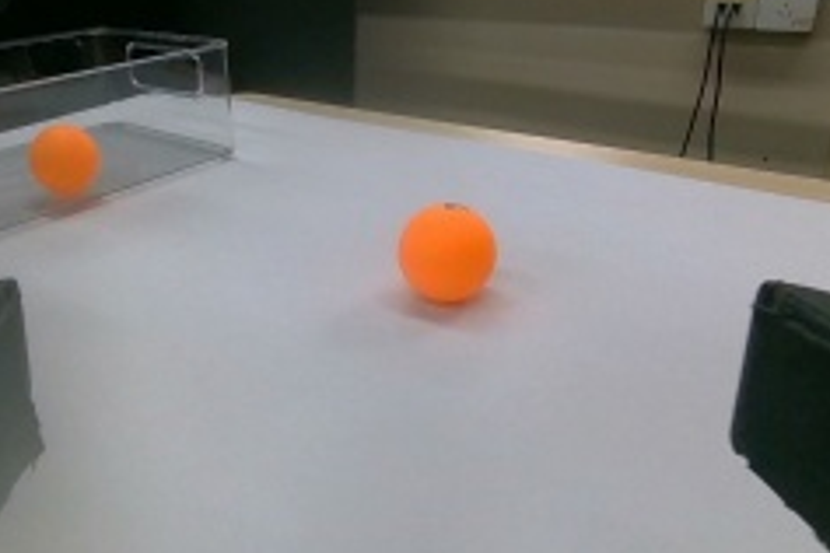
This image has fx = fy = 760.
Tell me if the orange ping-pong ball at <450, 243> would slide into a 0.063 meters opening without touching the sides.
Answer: Yes
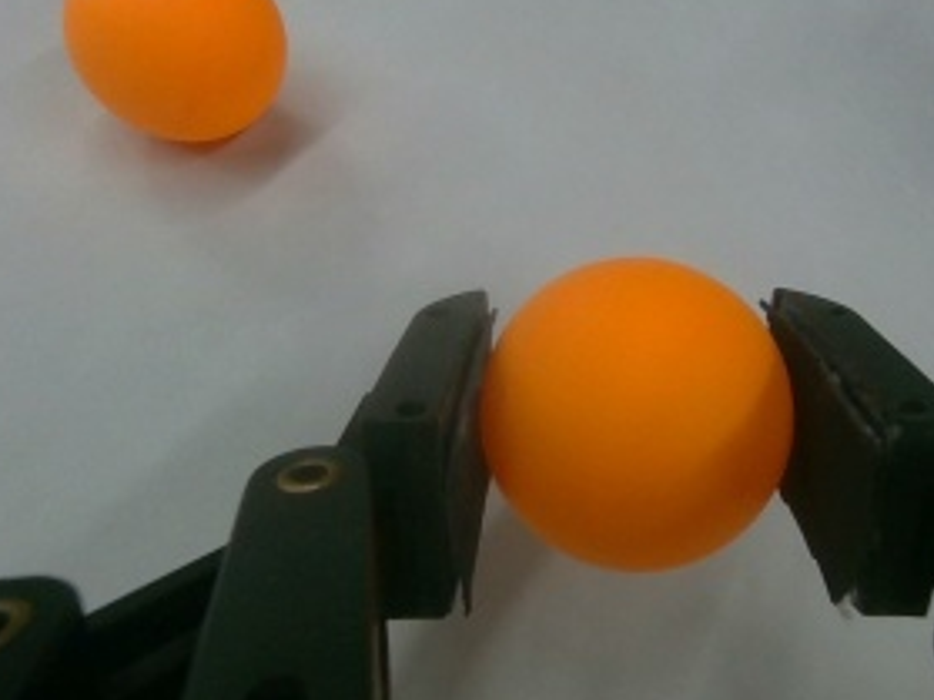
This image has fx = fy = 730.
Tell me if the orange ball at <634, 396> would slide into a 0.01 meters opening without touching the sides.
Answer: No
